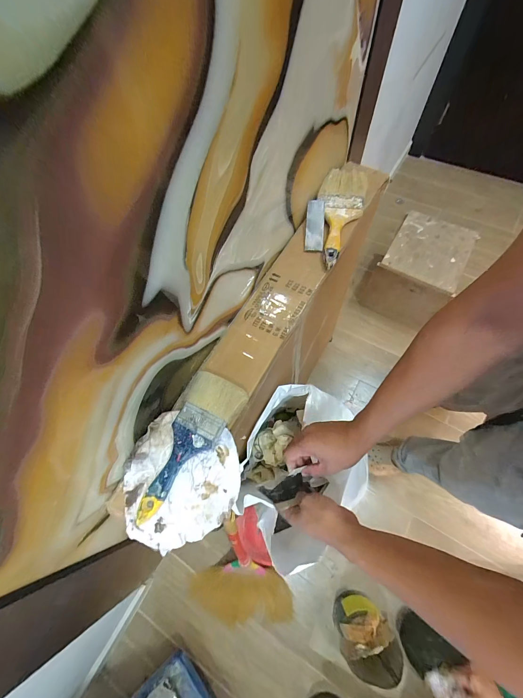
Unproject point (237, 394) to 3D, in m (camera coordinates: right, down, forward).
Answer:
(-0.038, 0.070, 0.436)

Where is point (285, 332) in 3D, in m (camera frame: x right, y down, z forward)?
(0.042, -0.028, 0.499)

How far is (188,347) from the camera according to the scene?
423 millimetres

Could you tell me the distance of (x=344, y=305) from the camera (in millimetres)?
1507

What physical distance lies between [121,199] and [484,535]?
153.3 cm

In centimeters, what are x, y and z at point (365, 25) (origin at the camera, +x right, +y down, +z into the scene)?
(17.0, -52.7, 46.0)

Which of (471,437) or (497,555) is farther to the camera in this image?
(497,555)

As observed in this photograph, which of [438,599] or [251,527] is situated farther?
[251,527]

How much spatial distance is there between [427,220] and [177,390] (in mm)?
1370

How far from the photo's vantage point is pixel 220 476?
1.339 ft

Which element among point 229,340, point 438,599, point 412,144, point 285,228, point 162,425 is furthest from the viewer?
point 412,144

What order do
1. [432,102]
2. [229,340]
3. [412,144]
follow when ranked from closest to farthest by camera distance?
[229,340]
[432,102]
[412,144]

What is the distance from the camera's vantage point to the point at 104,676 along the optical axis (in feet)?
3.175

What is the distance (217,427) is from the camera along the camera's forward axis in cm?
42.0

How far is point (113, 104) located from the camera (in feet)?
0.907

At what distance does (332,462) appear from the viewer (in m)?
0.450

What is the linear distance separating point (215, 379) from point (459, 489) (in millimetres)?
635

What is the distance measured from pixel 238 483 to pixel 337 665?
108.6 cm

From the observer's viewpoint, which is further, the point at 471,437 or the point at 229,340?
the point at 471,437

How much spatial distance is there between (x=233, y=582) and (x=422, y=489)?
2.710 feet

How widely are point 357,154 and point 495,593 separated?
114.6 cm

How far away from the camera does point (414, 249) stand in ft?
3.956

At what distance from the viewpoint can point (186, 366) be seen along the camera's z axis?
47.3 centimetres
